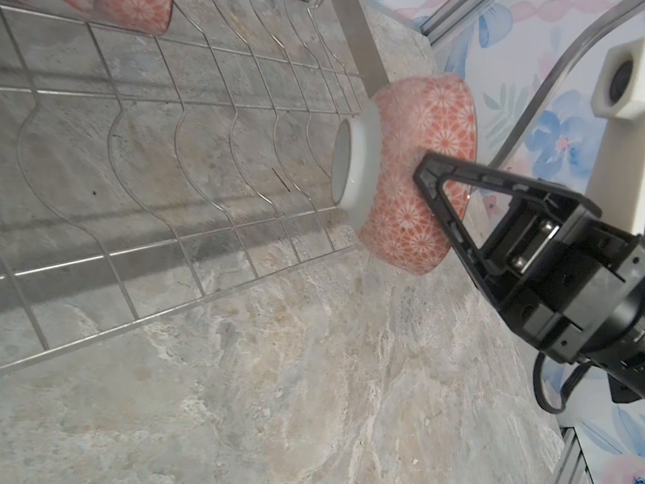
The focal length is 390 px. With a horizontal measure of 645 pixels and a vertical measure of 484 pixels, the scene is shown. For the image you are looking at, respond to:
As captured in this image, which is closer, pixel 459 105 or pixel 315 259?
pixel 459 105

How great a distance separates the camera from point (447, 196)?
0.200 m

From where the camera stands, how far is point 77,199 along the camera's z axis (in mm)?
264

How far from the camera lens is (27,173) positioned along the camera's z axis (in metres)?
0.253

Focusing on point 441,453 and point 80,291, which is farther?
point 441,453

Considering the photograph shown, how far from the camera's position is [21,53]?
27.4cm

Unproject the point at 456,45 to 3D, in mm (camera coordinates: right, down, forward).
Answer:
(249, -333, 729)

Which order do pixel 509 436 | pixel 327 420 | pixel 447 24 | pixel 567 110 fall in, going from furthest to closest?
pixel 447 24 > pixel 567 110 > pixel 509 436 > pixel 327 420

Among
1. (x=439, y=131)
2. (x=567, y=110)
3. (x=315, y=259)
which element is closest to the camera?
(x=439, y=131)

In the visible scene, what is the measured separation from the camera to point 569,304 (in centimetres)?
16.1

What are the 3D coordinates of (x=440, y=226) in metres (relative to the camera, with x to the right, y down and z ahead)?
(0.064, -0.007, 0.206)

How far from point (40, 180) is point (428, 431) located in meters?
0.368

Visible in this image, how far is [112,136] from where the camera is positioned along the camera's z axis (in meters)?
0.290

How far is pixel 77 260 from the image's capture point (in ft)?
0.826

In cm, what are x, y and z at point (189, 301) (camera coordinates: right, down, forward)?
(-8.7, 3.9, 28.1)

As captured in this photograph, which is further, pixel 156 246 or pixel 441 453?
pixel 441 453

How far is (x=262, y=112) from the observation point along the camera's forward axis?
386mm

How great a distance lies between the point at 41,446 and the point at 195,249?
0.135 metres

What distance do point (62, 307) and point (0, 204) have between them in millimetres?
58

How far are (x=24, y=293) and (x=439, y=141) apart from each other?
22.6 centimetres

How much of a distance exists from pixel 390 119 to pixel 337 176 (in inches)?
1.74

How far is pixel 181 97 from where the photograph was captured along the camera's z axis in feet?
1.102

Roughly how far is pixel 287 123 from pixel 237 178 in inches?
3.57
